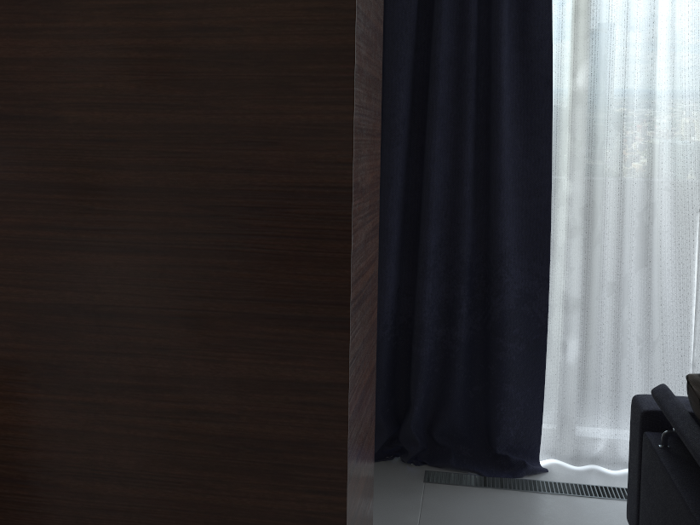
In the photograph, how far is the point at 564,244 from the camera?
127 inches

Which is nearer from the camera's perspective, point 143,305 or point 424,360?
point 143,305

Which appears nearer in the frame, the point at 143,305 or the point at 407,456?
the point at 143,305

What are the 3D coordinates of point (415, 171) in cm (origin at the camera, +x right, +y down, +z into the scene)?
(28, -39, 322)

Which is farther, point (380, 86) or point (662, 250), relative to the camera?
point (662, 250)

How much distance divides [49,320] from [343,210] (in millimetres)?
723

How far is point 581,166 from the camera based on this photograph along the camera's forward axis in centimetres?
311

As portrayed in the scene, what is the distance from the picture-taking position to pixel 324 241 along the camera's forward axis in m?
1.60

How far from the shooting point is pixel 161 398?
5.62 ft

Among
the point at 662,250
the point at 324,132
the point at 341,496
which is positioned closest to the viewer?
the point at 324,132

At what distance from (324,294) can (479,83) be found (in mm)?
1806

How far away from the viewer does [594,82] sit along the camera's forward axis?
3008mm

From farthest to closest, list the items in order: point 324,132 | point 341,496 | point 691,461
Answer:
point 691,461 → point 341,496 → point 324,132

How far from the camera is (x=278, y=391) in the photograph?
5.46 ft

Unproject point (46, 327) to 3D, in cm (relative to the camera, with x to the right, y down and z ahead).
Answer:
(-69, 15, 173)

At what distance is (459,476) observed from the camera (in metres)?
3.25

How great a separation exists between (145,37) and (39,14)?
10.0 inches

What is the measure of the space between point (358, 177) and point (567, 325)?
6.30 ft

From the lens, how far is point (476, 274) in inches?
128

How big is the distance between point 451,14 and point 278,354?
1.93 metres

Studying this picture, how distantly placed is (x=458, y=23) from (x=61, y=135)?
6.24 feet

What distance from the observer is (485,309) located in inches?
128

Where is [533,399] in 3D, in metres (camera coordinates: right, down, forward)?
(0.78, 0.58, 3.26)
